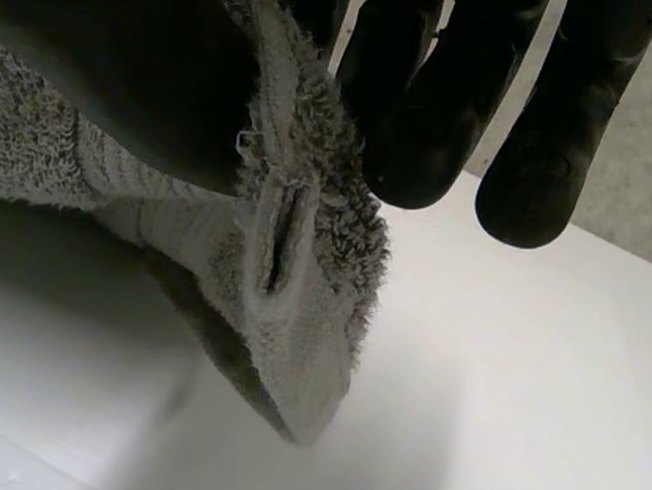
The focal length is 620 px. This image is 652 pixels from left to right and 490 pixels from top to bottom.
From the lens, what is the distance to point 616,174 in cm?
61.9

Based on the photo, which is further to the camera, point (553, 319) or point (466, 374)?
point (553, 319)

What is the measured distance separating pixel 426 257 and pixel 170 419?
0.233m

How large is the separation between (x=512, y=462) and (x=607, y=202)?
45.0 centimetres

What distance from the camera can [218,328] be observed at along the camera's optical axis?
251 mm

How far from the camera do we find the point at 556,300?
1.409ft

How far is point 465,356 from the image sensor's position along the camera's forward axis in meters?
0.311

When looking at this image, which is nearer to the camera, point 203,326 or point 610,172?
point 203,326

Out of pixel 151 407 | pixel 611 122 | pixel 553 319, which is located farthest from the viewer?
pixel 611 122

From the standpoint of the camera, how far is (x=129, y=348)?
0.728 ft

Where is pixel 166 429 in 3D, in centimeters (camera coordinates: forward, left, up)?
(19.8, 5.1, -5.9)

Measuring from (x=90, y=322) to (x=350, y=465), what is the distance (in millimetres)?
107

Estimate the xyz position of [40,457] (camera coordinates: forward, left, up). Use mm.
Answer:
(172, 80, -59)

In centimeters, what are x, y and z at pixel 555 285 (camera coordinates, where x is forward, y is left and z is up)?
(45.3, -16.8, -3.0)

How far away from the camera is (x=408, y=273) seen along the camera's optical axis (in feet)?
1.211

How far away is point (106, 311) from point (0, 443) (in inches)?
2.77

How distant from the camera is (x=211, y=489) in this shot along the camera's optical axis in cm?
18.7

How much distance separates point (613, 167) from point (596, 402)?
36.2 cm

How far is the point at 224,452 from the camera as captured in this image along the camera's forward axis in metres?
0.200

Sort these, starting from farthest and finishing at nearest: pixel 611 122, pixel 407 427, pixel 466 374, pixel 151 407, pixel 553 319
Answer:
pixel 611 122 → pixel 553 319 → pixel 466 374 → pixel 407 427 → pixel 151 407

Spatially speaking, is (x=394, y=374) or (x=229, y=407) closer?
(x=229, y=407)

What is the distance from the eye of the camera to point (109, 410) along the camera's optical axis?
0.642ft

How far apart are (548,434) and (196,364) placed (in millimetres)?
166
